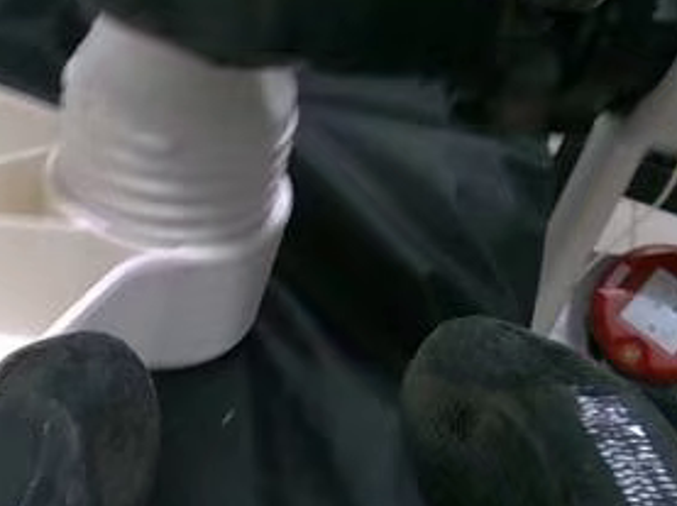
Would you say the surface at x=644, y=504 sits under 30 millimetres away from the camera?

no

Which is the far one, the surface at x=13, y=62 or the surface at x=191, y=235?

The surface at x=13, y=62 is more distant.

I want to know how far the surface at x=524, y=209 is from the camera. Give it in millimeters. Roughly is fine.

262 millimetres or so.

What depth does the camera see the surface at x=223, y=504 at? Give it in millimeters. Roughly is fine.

It's 170 millimetres away.

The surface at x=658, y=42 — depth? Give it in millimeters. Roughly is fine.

164 millimetres from the camera.

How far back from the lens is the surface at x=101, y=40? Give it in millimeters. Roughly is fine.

About 179 millimetres from the camera.

